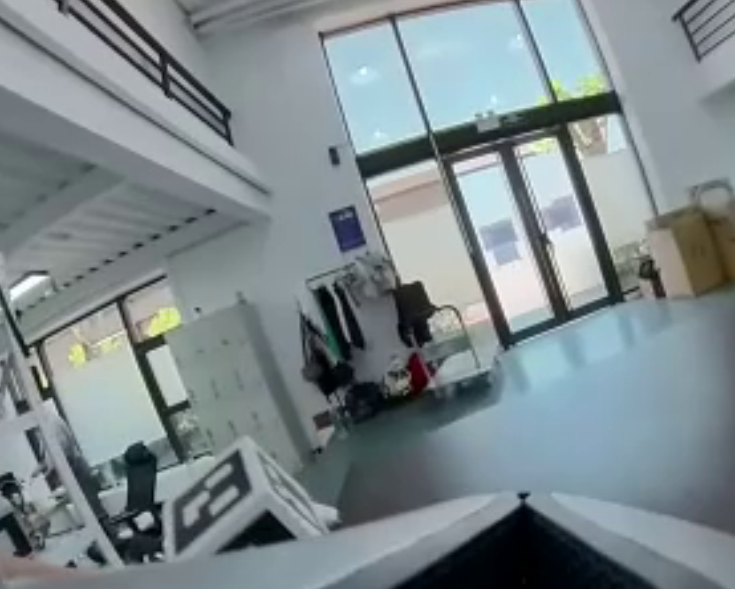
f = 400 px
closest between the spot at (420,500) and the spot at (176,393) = the spot at (420,500)
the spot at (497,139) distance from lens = 4.64 m
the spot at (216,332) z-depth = 4.36 m
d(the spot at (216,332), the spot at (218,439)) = 1.13 m
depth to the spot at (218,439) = 4.40 m
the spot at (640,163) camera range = 4.33 m
